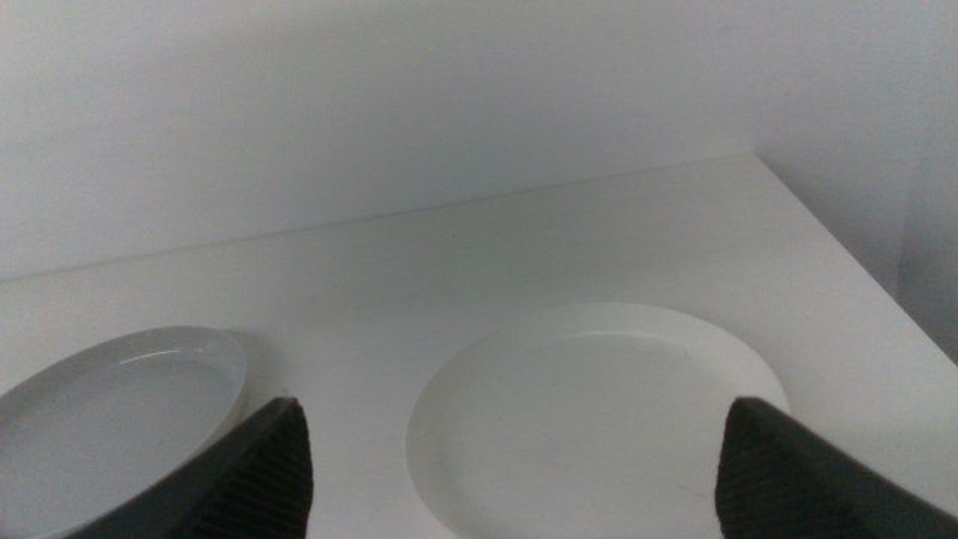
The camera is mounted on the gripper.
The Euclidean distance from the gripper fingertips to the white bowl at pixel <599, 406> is 9.9 in.
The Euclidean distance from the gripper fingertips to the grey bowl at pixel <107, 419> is 15.8 in.
